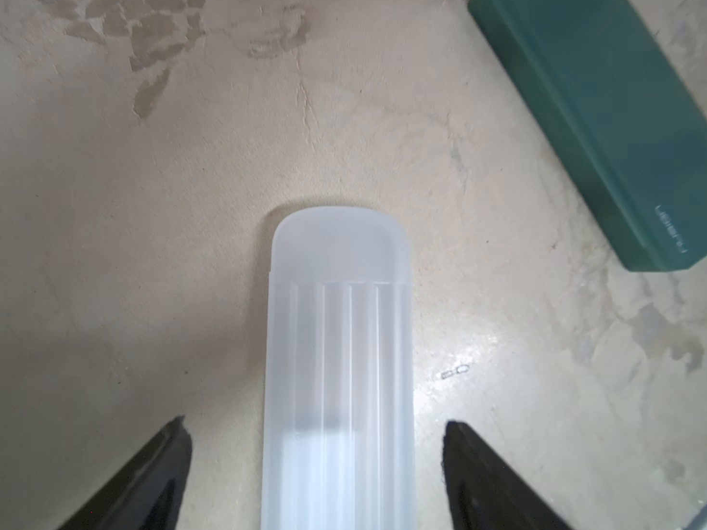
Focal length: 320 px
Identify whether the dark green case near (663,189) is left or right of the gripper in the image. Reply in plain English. Right, I think.
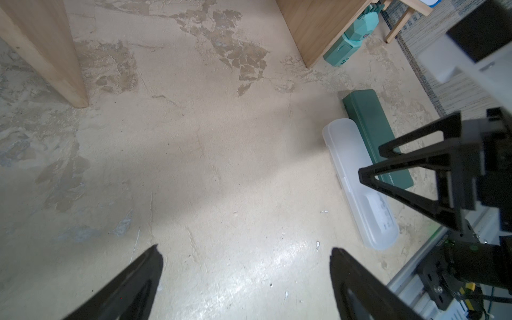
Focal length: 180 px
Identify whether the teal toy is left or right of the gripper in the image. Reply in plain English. Right, I think.
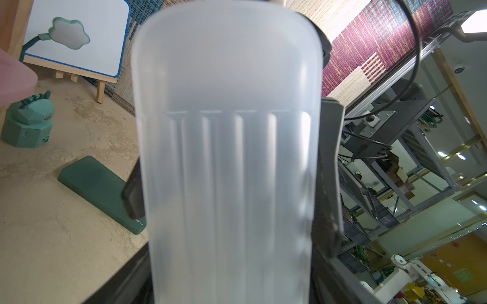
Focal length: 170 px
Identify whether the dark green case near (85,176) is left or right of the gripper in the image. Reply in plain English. Left, I think.
